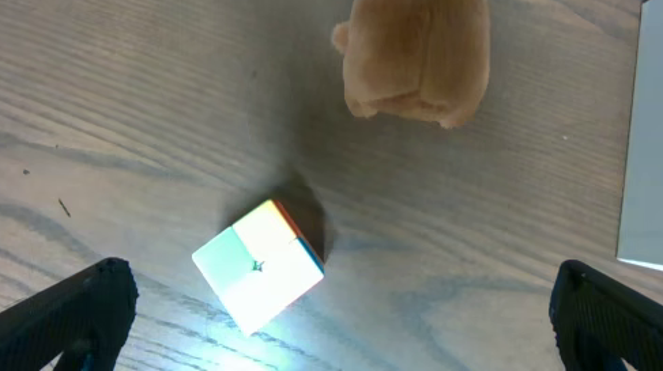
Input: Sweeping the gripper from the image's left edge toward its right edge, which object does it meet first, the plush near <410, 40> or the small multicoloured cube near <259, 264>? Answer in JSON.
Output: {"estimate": "the small multicoloured cube"}
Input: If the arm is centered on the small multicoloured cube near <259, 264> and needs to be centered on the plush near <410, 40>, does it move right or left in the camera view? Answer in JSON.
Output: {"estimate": "right"}
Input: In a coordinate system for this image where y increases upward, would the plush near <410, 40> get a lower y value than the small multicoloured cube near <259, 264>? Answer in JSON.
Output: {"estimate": "no"}
